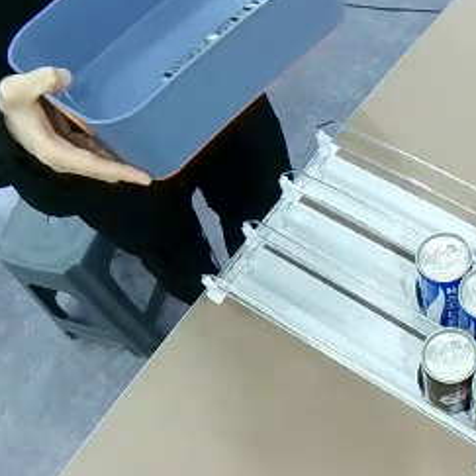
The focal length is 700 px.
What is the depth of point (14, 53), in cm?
56.1
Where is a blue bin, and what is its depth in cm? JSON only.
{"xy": [181, 28], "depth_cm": 65.1}
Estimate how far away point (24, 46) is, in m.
0.57
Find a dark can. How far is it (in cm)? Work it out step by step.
Position in the image: (451, 355)
Edge pixels: (422, 365), (472, 374)
Span in the image = √((472 - 422)² + (374 - 365)²) = 51 px
Actual span ≈ 4.5 cm
Distance = focal length · actual span / span in the image = 700 · 4.5 / 51 = 61.8 cm
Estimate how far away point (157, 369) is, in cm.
80.0
